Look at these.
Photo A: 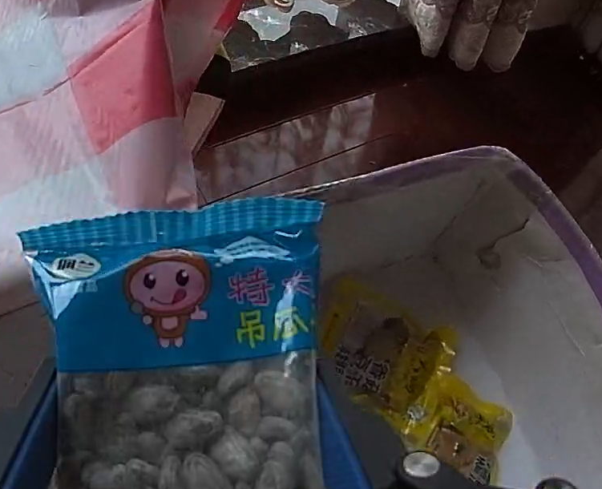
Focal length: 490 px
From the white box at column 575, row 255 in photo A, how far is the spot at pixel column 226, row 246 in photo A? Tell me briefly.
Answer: Best guess: 0.200 meters.
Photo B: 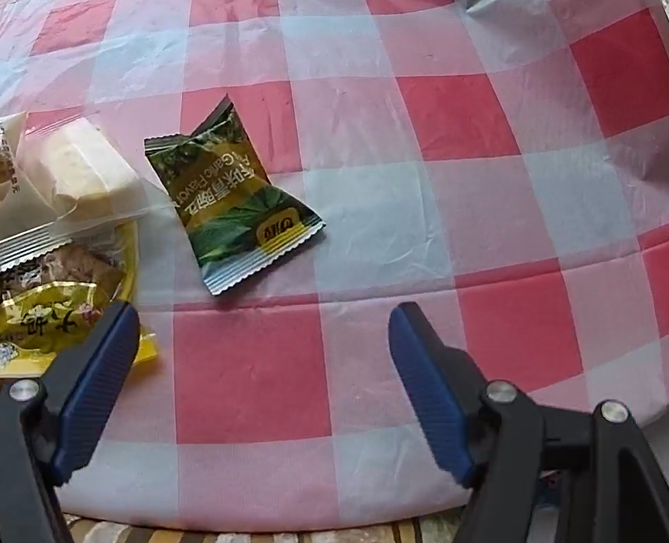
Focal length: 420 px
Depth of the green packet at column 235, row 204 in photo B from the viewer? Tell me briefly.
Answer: The depth is 0.156 meters.
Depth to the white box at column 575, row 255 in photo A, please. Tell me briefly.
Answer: Maybe 0.233 meters.
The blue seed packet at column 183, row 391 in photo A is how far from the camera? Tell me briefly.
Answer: Depth: 0.105 meters.
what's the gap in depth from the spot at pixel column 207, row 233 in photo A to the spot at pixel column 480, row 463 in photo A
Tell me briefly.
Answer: It's 0.140 meters farther away.
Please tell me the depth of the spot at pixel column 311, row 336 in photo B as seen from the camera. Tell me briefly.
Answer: Depth: 0.157 meters.
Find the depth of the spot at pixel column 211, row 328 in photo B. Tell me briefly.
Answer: Roughly 0.154 meters from the viewpoint.
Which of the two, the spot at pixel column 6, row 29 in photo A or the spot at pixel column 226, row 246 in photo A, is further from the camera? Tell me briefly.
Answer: My answer is the spot at pixel column 6, row 29 in photo A.
